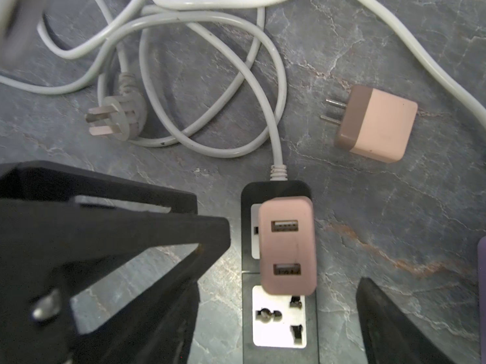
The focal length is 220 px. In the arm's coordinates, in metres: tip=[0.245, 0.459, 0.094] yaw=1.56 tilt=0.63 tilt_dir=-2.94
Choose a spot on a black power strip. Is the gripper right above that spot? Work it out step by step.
Black power strip: at (278, 319)
Going straight down, the gripper lands at: (276, 286)
Gap right in the image ≈ -0.006 m
Gap up in the image ≈ -0.035 m
Image right, in the arm's axes = (cos(yaw), sin(yaw)) = (cos(1.56), sin(1.56)) = (0.011, 1.000)
Image up, in the arm's axes = (-sin(yaw), cos(yaw)) = (-1.000, 0.011)
Move = gap right × image right + gap up × image up = -0.006 × (0.011, 1.000) + (-0.035) × (-1.000, 0.011) = (0.035, -0.006) m
Target = tip + move = (0.245, 0.459) + (0.035, -0.006) = (0.280, 0.453) m
Distance to move = √(0.035² + (-0.006)²) = 0.036 m
Lined up (within 0.02 m)? 0.036 ≥ 0.02, so no
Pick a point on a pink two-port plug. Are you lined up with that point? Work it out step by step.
Pink two-port plug: at (287, 245)
Going straight down, the gripper lands at: (276, 286)
Gap right in the image ≈ 0.006 m
Gap up in the image ≈ 0.017 m
Image right, in the arm's axes = (cos(yaw), sin(yaw)) = (cos(1.56), sin(1.56)) = (0.011, 1.000)
Image up, in the arm's axes = (-sin(yaw), cos(yaw)) = (-1.000, 0.011)
Move = gap right × image right + gap up × image up = 0.006 × (0.011, 1.000) + 0.017 × (-1.000, 0.011) = (-0.017, 0.006) m
Target = tip + move = (0.245, 0.459) + (-0.017, 0.006) = (0.228, 0.465) m
Distance to move = √((-0.017)² + 0.006²) = 0.018 m
Lined up (within 0.02 m)? 0.018 < 0.02, so yes
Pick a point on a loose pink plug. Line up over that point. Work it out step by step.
Loose pink plug: at (377, 126)
Going straight down, the gripper lands at: (276, 286)
Gap right in the image ≈ 0.062 m
Gap up in the image ≈ 0.082 m
Image right, in the arm's axes = (cos(yaw), sin(yaw)) = (cos(1.56), sin(1.56)) = (0.011, 1.000)
Image up, in the arm's axes = (-sin(yaw), cos(yaw)) = (-1.000, 0.011)
Move = gap right × image right + gap up × image up = 0.062 × (0.011, 1.000) + 0.082 × (-1.000, 0.011) = (-0.081, 0.063) m
Target = tip + move = (0.245, 0.459) + (-0.081, 0.063) = (0.164, 0.522) m
Distance to move = √((-0.081)² + 0.063²) = 0.103 m
Lined up to begin with (within 0.02 m)? 0.103 ≥ 0.02, so no
